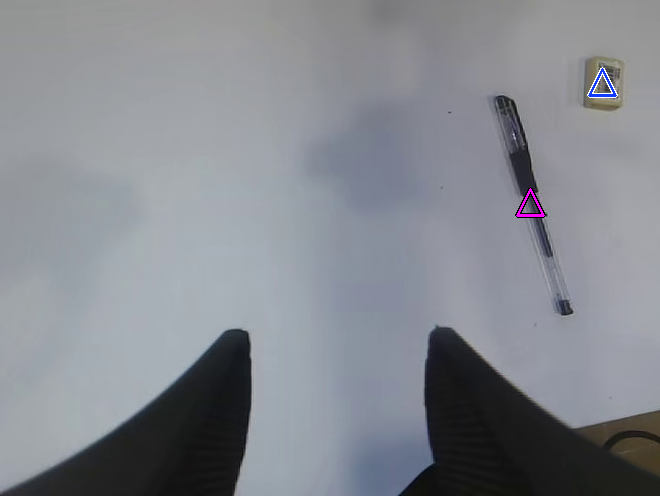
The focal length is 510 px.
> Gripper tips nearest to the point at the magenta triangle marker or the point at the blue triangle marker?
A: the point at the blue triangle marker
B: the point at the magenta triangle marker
B
